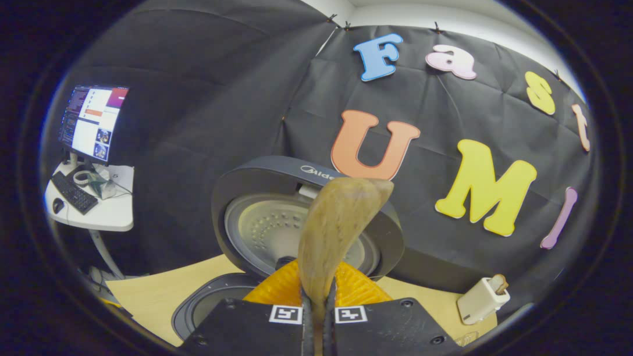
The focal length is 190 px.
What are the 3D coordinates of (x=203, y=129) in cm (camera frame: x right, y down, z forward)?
(-47.6, -24.1, 68.4)

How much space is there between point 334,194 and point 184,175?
83.3 centimetres

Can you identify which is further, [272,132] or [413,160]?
[272,132]

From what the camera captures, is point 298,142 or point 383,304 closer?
point 383,304

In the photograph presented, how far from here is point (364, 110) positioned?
0.784m

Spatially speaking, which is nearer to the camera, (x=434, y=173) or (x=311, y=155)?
(x=434, y=173)

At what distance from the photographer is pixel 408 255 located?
59.3 cm

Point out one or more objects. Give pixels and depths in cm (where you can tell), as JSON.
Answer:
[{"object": "wooden spoon", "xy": [334, 234], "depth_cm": 8.3}, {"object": "chopstick holder", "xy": [482, 299]}]

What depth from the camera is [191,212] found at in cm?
72.3

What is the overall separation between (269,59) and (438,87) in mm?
784

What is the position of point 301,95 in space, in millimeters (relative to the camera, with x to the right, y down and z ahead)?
(-71, -465, 869)

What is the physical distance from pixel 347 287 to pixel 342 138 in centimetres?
77.0

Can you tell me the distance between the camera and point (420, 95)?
2.154 feet

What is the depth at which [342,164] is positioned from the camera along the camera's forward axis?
79.0 cm

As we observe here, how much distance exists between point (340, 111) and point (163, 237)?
1117 millimetres

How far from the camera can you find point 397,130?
69.9 cm

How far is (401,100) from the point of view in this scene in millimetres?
702

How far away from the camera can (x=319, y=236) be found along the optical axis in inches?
3.33
